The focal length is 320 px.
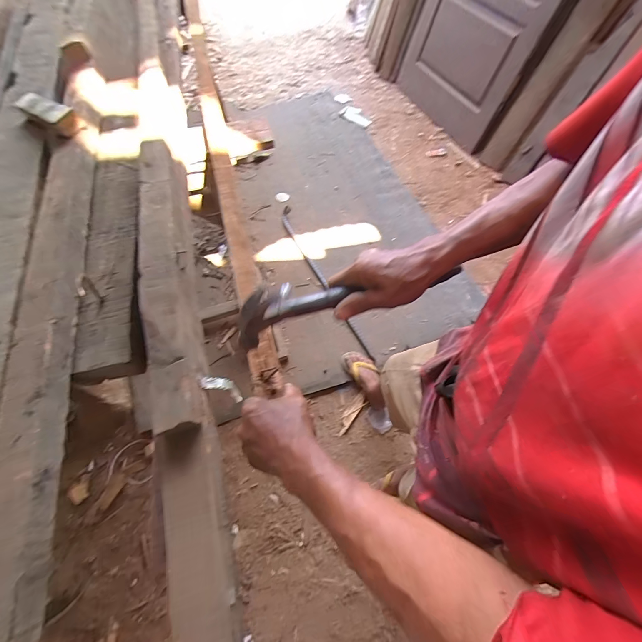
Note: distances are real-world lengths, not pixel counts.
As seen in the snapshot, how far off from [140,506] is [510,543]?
3.883 feet

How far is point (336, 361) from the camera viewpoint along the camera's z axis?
1.29 meters

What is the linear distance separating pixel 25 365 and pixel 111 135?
1.665 feet

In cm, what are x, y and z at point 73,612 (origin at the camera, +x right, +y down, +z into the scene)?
(-72.1, 85.0, 94.2)

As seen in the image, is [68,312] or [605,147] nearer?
[605,147]

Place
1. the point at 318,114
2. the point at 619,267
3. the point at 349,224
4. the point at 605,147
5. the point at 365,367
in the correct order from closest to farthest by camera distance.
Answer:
1. the point at 619,267
2. the point at 605,147
3. the point at 365,367
4. the point at 349,224
5. the point at 318,114

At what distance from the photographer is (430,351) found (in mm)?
629

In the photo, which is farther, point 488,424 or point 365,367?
point 365,367

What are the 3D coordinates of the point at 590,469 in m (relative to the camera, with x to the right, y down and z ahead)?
(0.145, 0.080, 0.174)

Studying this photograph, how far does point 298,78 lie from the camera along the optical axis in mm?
2316

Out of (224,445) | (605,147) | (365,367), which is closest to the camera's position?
(605,147)

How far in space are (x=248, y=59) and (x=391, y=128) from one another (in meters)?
1.17

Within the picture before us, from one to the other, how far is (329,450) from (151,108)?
43.56 inches

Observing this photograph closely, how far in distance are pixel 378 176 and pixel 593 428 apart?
188.6cm

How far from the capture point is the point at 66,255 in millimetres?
500

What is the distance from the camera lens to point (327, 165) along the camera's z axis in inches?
72.63

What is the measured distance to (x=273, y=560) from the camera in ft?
3.31

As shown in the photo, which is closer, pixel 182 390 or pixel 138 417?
pixel 182 390

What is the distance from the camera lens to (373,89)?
226.1 centimetres

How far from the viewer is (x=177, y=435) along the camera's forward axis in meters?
0.39

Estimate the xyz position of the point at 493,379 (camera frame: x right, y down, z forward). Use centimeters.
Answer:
(15.0, 5.1, 28.1)

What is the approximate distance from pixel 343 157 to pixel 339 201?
361 millimetres

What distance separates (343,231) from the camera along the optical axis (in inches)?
65.21
